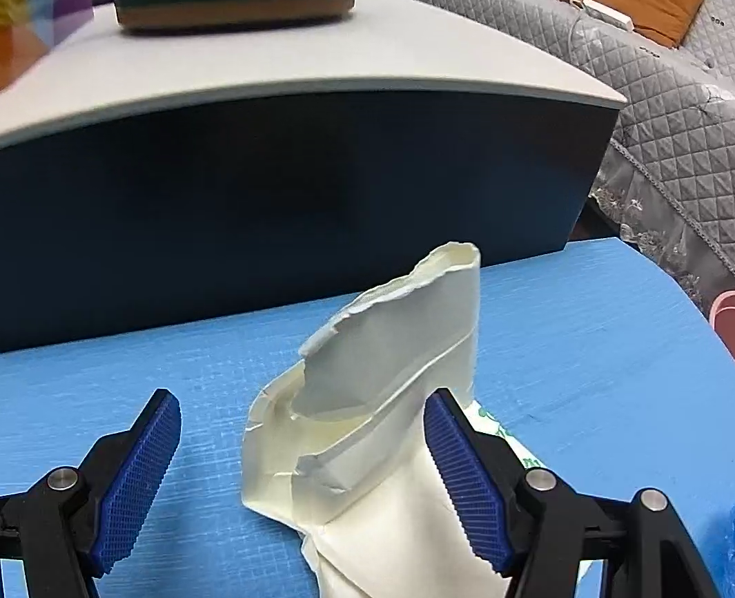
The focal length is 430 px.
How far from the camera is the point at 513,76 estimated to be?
6.15 inches

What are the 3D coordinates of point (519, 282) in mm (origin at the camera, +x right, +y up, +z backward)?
(81, 8, -215)

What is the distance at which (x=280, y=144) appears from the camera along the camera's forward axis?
0.132 metres

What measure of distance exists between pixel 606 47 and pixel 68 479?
917mm

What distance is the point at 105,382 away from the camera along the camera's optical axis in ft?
0.470

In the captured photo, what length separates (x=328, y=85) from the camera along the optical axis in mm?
124

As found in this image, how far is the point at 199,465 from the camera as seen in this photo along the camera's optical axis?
13.0 centimetres

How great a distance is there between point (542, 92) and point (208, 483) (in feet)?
0.653

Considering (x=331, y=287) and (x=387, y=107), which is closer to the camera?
(x=387, y=107)

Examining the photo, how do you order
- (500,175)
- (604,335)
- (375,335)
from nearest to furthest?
(375,335) < (500,175) < (604,335)

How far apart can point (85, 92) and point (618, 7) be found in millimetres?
1471

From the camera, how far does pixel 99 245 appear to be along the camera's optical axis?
130 mm

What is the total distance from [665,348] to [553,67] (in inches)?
6.54

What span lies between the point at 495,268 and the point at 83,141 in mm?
196

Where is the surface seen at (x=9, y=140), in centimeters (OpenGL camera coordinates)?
(-10.9, 4.9, -9.0)

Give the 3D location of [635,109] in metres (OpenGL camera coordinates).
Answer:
(0.505, 0.332, -0.608)

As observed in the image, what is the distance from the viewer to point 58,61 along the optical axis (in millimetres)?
140

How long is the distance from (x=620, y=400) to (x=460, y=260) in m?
0.128

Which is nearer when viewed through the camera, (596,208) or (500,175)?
(500,175)

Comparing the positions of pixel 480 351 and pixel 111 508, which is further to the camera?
pixel 480 351

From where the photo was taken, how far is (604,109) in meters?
0.174

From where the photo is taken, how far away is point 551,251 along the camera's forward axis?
240mm

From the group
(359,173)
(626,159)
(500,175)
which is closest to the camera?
(359,173)
